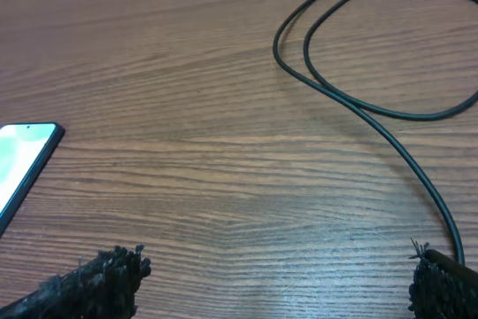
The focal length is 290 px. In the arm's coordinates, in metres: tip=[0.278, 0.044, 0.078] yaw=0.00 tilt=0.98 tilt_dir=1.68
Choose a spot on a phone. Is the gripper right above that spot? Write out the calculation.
Phone: at (29, 140)
Spot straight below the gripper: (304, 294)
Offset right in the picture ≈ -0.262 m
Offset up in the picture ≈ 0.136 m
Picture right, in the arm's axes = (cos(yaw), sin(yaw)) = (cos(0.00), sin(0.00)) = (1.000, 0.000)
Picture up, in the arm's axes = (-sin(yaw), cos(yaw)) = (0.000, 1.000)
Move = offset right × picture right + offset up × picture up = -0.262 × (1.000, 0.000) + 0.136 × (0.000, 1.000) = (-0.262, 0.136) m
Target = tip + move = (0.278, 0.044) + (-0.262, 0.136) = (0.016, 0.180) m
Length of the move = √((-0.262)² + 0.136²) = 0.295 m
Lined up (within 0.02 m)? 0.295 ≥ 0.02, so no
